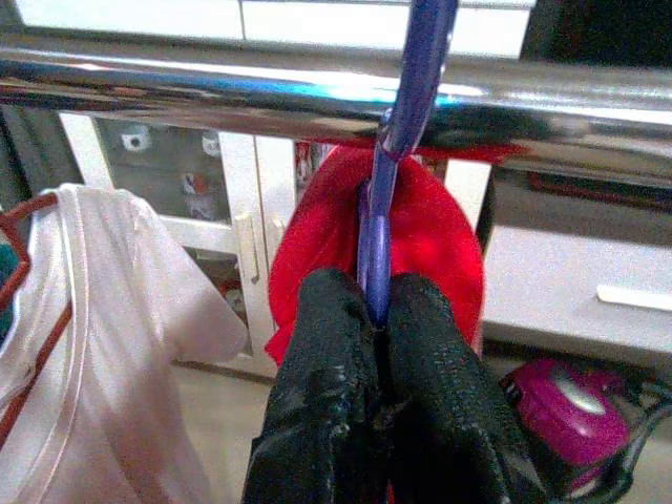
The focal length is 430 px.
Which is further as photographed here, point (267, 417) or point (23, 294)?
point (23, 294)

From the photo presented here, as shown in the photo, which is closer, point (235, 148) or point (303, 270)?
point (303, 270)

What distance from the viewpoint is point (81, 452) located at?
32.4 centimetres

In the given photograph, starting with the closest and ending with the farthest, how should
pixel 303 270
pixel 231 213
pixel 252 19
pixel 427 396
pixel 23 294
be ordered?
1. pixel 427 396
2. pixel 303 270
3. pixel 23 294
4. pixel 252 19
5. pixel 231 213

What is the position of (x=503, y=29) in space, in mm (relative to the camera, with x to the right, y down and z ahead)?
(192, -250, 487)

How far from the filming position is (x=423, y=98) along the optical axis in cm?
6.8

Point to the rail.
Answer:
(211,88)

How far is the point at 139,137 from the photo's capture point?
87.4 cm

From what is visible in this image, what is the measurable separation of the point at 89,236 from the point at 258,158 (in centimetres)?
37.1

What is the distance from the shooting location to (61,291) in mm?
313

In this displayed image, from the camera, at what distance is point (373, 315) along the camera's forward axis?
3.35 inches

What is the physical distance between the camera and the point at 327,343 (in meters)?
0.07

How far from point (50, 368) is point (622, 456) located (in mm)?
1021

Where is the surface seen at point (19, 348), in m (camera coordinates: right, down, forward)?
(-0.212, 0.067, 0.284)

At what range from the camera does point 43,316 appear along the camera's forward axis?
30.0cm

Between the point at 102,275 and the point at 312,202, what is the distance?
292 millimetres

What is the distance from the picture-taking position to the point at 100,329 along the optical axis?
348 mm

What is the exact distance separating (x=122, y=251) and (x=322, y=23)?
0.36 metres
